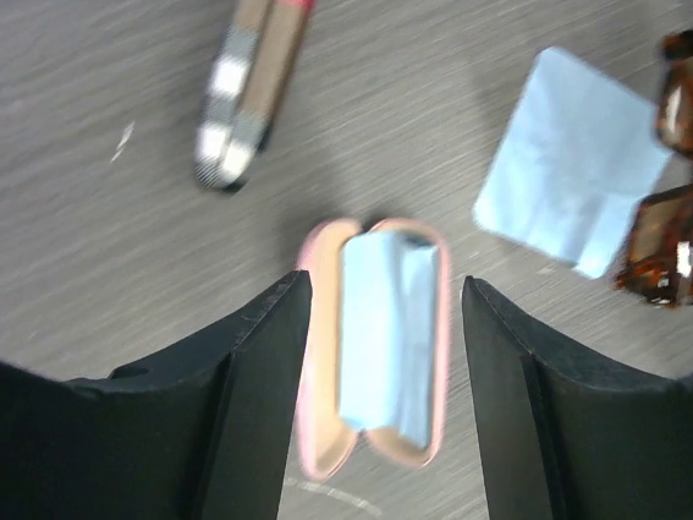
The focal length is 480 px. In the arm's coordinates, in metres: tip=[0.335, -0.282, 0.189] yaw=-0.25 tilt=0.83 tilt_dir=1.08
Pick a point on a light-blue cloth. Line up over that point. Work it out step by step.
Light-blue cloth: pixel (579, 158)
Where the gripper would land: (326, 237)
Error right in the image ≈ 0.190 m
Error up in the image ≈ 0.053 m
Image right, in the arm's axes = (cos(yaw), sin(yaw)) = (cos(-0.25), sin(-0.25)) = (0.969, -0.247)
Image up, in the arm's axes = (-sin(yaw), cos(yaw)) = (0.247, 0.969)
Move = error right × image right + error up × image up = 0.190 × (0.969, -0.247) + 0.053 × (0.247, 0.969) = (0.197, 0.004) m
Goal = tip + move = (0.335, -0.282) + (0.197, 0.004) = (0.532, -0.278) m
Length of the move = √(0.197² + 0.004²) = 0.197 m
Lined up before the move (within 0.02 m)? 0.197 ≥ 0.02, so no
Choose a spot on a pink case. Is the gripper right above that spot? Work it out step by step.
Pink case: pixel (326, 441)
Where the gripper would land: (326, 237)
Error right in the image ≈ 0.001 m
Error up in the image ≈ -0.131 m
Image right, in the arm's axes = (cos(yaw), sin(yaw)) = (cos(-0.25), sin(-0.25)) = (0.969, -0.247)
Image up, in the arm's axes = (-sin(yaw), cos(yaw)) = (0.247, 0.969)
Move = error right × image right + error up × image up = 0.001 × (0.969, -0.247) + (-0.131) × (0.247, 0.969) = (-0.031, -0.127) m
Goal = tip + move = (0.335, -0.282) + (-0.031, -0.127) = (0.304, -0.409) m
Length of the move = √((-0.031)² + (-0.127)²) = 0.131 m
Lined up (within 0.02 m)? 0.131 ≥ 0.02, so no
